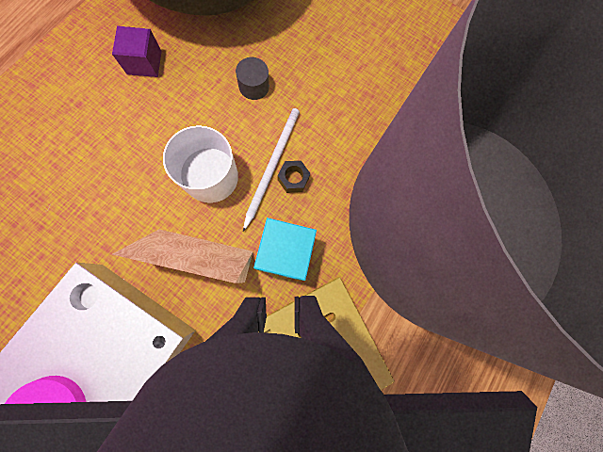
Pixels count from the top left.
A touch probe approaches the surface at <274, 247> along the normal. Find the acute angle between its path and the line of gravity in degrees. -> 0
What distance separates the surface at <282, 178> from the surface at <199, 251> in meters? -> 0.094
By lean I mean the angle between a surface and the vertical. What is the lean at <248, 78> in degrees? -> 89
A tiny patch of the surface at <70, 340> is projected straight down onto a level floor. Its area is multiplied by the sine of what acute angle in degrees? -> 90
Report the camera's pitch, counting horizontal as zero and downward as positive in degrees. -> 79
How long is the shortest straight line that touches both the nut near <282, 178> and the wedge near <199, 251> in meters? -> 0.062
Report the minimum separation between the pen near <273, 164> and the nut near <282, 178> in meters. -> 0.006
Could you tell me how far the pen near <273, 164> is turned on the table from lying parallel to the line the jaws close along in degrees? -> 67
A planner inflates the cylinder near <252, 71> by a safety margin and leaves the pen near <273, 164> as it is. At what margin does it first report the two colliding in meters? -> 0.031
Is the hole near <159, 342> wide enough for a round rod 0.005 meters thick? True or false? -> True.
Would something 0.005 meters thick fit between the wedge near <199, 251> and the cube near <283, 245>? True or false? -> True.
